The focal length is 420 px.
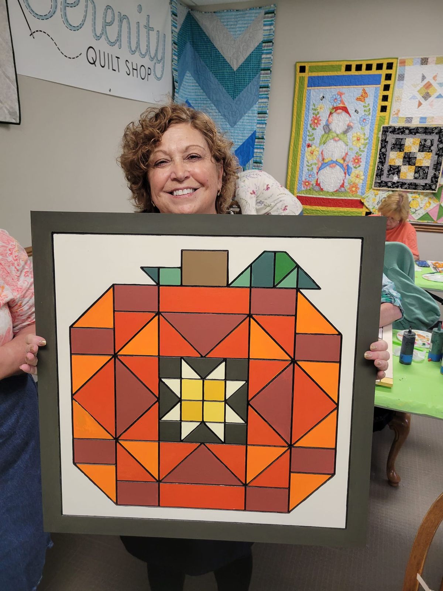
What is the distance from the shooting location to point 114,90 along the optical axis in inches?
115

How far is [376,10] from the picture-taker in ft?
11.7

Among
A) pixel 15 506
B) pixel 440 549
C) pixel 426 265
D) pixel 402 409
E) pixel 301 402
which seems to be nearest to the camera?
pixel 301 402

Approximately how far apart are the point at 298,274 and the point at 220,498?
0.42 meters

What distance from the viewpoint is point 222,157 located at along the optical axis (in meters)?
1.11

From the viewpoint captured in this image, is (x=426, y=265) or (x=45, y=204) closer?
(x=45, y=204)

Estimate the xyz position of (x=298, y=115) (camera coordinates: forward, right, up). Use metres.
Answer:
(3.98, 0.72, 1.70)

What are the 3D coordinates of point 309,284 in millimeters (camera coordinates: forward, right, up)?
(708, 147, 18)

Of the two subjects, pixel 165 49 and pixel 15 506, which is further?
pixel 165 49

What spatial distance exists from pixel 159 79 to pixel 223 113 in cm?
84

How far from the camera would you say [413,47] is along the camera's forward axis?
354cm

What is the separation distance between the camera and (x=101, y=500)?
2.50 ft

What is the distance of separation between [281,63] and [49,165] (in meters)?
2.56

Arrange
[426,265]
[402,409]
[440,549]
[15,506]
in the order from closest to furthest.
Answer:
[15,506] < [402,409] < [440,549] < [426,265]

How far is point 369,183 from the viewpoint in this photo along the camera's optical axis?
3932 mm

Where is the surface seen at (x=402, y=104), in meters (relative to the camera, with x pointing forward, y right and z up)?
(3.68, 1.58, 1.66)

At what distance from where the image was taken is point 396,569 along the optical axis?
1677mm

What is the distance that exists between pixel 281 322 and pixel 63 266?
1.26 feet

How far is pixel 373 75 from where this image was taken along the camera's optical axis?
3.70 meters

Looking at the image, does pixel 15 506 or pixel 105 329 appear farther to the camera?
pixel 15 506

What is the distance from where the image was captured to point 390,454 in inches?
83.5

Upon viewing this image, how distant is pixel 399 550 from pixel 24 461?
5.07 feet

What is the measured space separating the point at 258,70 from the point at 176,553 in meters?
4.02
